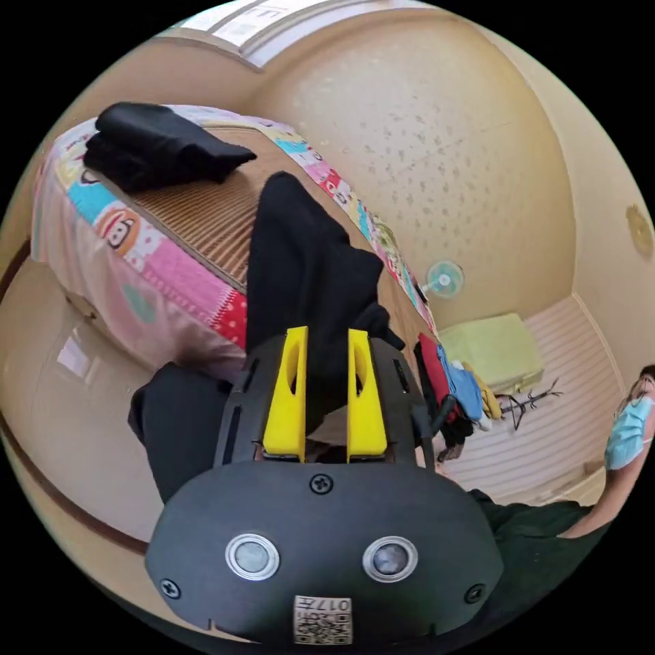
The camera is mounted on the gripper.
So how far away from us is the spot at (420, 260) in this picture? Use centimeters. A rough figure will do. 158 cm.
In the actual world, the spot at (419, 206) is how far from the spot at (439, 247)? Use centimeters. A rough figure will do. 42 cm.
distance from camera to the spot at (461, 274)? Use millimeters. 1345 mm.
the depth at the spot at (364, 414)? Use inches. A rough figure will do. 3 in.
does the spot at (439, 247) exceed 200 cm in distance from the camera Nope.
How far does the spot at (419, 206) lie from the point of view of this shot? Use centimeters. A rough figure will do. 125 cm.
